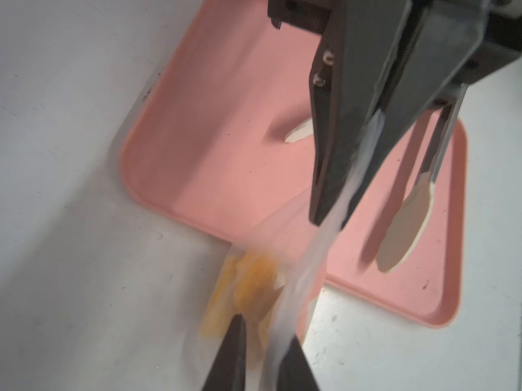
How far do I need to slide sideways to line up with the pink tray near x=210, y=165? Roughly is fine. 3 cm left
From the tips of the fingers, how far forward along the approach axis is the pink tray? Roughly is fine. 13 cm
